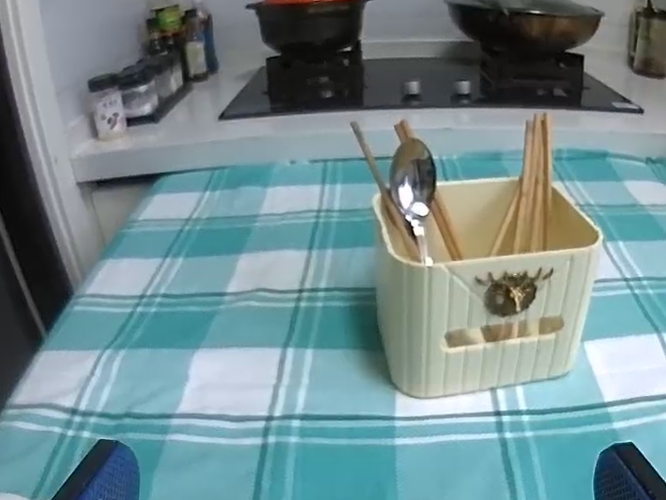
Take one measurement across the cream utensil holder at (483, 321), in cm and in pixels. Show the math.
Actual size ≈ 17.5 cm
Edges: (483, 179), (496, 387)
Size in pixels = sqrt((496 - 483)^2 + (387 - 179)^2) = 208 px
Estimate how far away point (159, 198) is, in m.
0.746
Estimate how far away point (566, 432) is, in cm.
37.8
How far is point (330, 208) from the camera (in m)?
0.685
